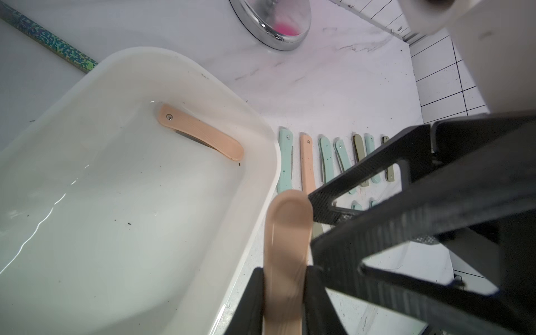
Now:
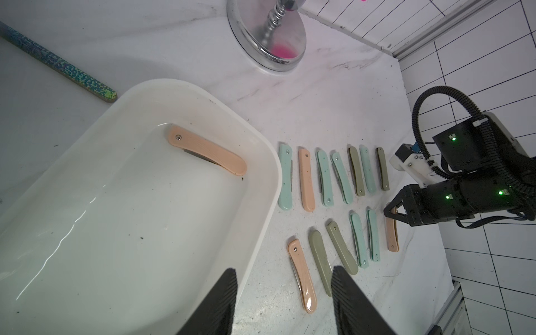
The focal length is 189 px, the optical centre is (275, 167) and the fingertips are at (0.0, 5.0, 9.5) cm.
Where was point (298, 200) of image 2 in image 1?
[298, 189]
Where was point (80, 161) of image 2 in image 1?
[55, 137]
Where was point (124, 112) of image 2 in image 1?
[104, 82]
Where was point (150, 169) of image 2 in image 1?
[138, 150]
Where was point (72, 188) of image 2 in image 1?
[49, 167]
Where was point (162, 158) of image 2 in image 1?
[152, 139]
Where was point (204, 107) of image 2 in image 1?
[196, 82]
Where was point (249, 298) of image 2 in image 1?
[244, 288]
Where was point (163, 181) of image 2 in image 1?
[153, 164]
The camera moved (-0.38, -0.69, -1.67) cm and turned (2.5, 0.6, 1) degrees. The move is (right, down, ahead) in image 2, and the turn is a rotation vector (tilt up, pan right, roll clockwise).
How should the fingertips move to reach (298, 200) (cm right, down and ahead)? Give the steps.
Match in image 1: (298, 189)
Lens distortion: small
Without the rotation = (298, 189) rotated by (-2.5, -0.6, -1) degrees = (297, 197)
Shift in y = 197 - 200 = -3 px, too small to triangulate
Estimated depth ≈ 31.0 cm
Right of the camera ≈ 3.7 cm
Down from the camera ≈ 5.1 cm
From the fingertips = (right, down, depth) - fingertips = (3.7, 5.1, 31.0) - (0.0, 5.0, 9.5) = (3.7, 0.1, 21.5) cm
Would closing now pinch that exact spot? no
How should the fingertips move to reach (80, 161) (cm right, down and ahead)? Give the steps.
Match in image 1: (55, 137)
Lens distortion: small
Without the rotation = (55, 137) rotated by (-2.5, -0.6, -1) degrees = (51, 149)
Shift in x = 51 - 80 = -29 px
Pixels from centre = 51 - 275 = -224 px
Depth = (focal length * move right - pixels from centre * move ahead) / shift = (189 * (-0.38) - (-224) * (-1.67)) / (-29) = (-71.82 - 374.08) / (-29) = -445.9 / (-29) = 15.4 cm
Right of the camera ≈ -16.1 cm
Down from the camera ≈ -0.5 cm
From the fingertips = (right, down, depth) - fingertips = (-16.1, -0.5, 15.4) - (0.0, 5.0, 9.5) = (-16.1, -5.5, 5.9) cm
Would closing now pinch that exact spot? no
